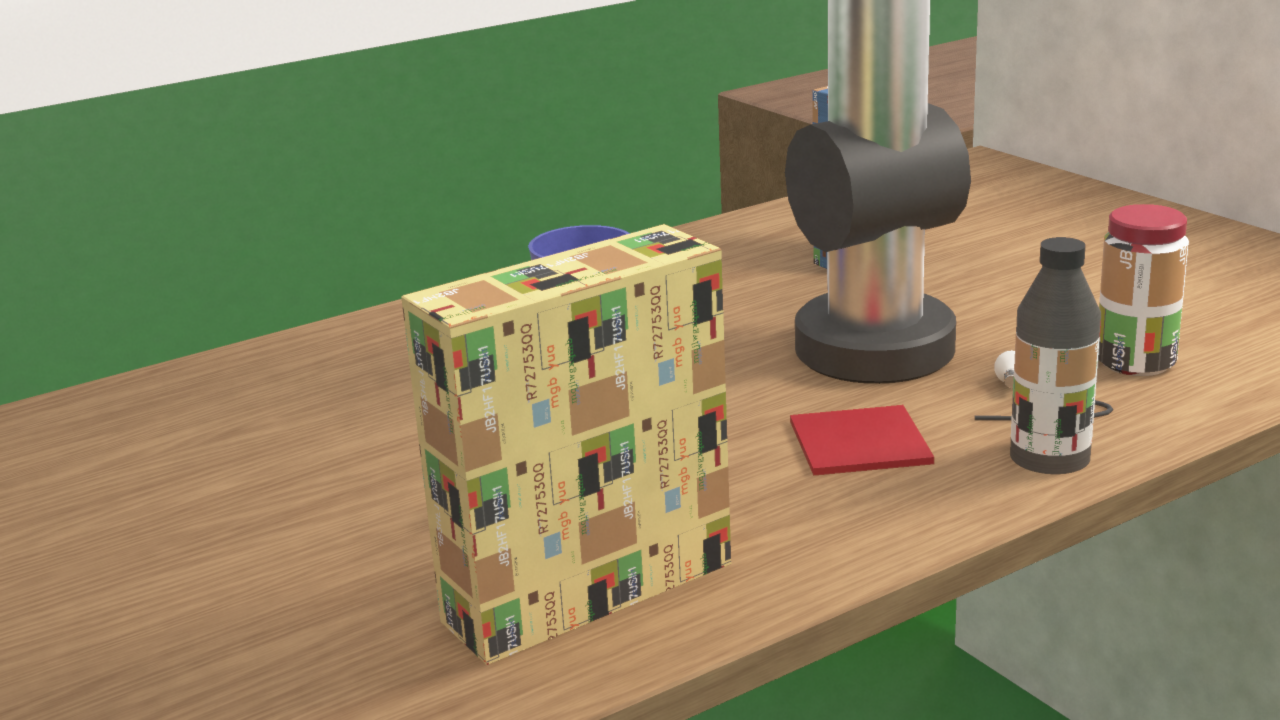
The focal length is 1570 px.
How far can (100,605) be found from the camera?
102.3 cm

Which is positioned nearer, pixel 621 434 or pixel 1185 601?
pixel 621 434

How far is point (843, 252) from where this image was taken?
4.146ft

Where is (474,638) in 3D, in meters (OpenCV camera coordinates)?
(-0.099, 0.167, 0.943)

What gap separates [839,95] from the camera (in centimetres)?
121.5

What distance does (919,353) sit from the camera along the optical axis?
126.1 cm

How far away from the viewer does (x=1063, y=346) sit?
1.078 meters

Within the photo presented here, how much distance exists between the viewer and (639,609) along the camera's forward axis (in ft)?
3.235

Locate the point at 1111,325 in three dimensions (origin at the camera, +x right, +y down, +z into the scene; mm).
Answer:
(374, -27, 1250)

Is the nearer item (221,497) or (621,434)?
(621,434)

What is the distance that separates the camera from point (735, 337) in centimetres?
137.1

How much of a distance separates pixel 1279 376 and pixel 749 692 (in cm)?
100.2

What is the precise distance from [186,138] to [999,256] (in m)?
3.717

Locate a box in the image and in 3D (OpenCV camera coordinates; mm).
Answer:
(571, 435), at (-40, 44, 920)

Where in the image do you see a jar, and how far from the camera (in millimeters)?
(1142, 289), 1223 millimeters

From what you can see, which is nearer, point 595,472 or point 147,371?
point 595,472

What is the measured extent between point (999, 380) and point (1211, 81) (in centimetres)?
49.9

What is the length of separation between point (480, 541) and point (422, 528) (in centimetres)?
19.6

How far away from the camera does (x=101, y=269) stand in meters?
3.726
